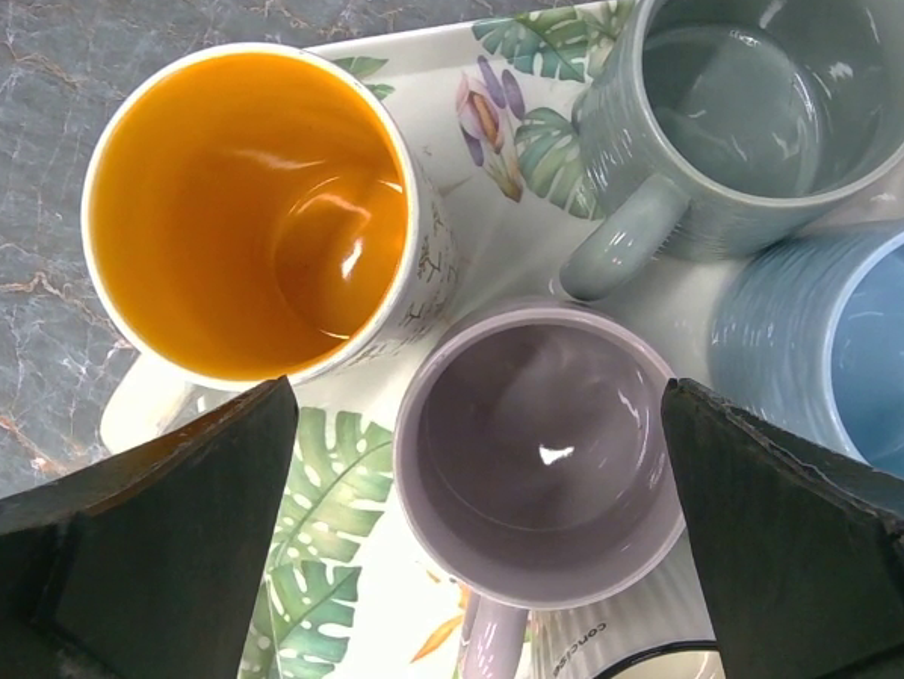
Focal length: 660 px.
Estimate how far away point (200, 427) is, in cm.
11.0
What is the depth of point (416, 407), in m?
0.21
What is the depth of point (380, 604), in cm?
28.2
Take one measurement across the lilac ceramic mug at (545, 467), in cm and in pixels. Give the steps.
True size: about 9.0 cm
Endpoints: (491, 308), (592, 601)
Size in pixels = sqrt((592 - 491)^2 + (601 - 308)^2) = 310 px
